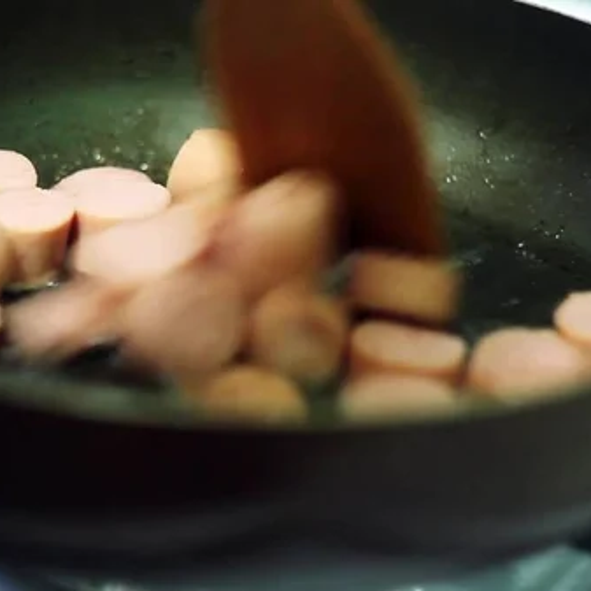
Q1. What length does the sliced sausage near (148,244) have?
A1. 28 mm

